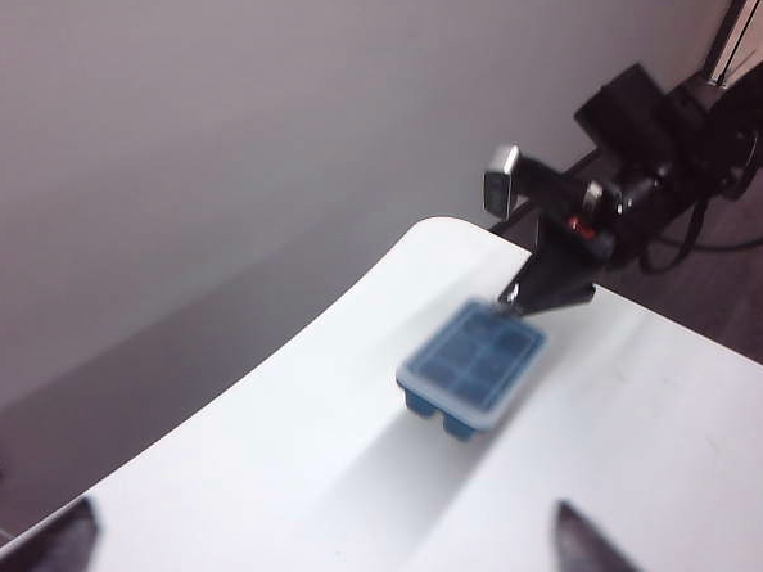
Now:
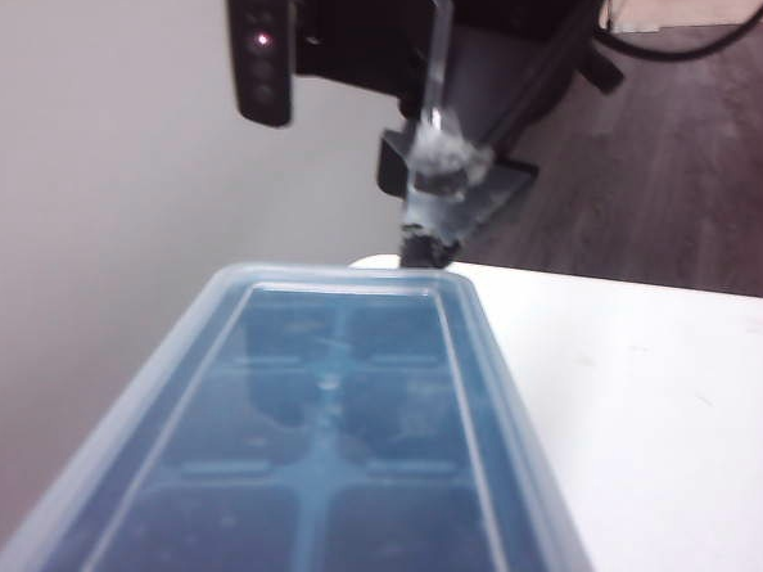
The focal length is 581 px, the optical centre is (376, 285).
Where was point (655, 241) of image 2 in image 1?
[689, 300]
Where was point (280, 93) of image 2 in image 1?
moved
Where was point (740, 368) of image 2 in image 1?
[755, 429]
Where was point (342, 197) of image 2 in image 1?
[418, 154]
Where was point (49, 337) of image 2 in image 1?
[132, 187]
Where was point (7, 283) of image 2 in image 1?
[115, 124]
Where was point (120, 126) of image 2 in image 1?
[257, 16]
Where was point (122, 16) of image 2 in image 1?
out of view
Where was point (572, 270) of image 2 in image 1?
hidden
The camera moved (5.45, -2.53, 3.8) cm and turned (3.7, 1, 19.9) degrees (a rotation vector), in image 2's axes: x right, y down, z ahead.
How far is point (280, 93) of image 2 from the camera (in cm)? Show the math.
In image 1: it moved, so can't triangulate
Depth ≈ 23.0 cm
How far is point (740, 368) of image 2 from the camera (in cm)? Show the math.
In image 1: (755, 429)
Lens distortion: small
With the camera's turn undone = (755, 429) rotated by (-3.7, -1, -19.9) degrees = (777, 330)
Shift in y = 330 − 368 = -38 px
Pixels from centre = 330 − 285 = 45 px
Depth = (focal length × move down − pixels from centre × move ahead) / shift = (581 × (-2.53) − 45 × 3.8) / (-38) = (-1469.93 − 171) / (-38) = -1640.93 / (-38) = 43.2 cm
